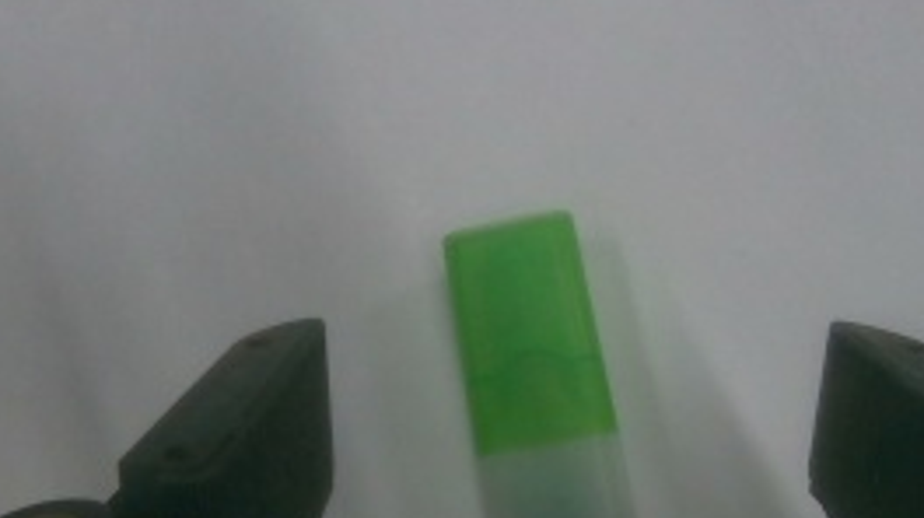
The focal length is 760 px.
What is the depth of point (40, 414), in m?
0.155
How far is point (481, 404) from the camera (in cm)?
13.0
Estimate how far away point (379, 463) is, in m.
0.144
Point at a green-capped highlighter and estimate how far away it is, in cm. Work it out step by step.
Location: (544, 421)
Endpoints: (484, 495), (621, 471)
Apparent span = √((621 − 484)² + (495 − 471)²) = 139 px
Physical span ≈ 2.3 cm
Depth = focal length × physical span / apparent span = 760 × 2.3 / 139 = 12.6 cm
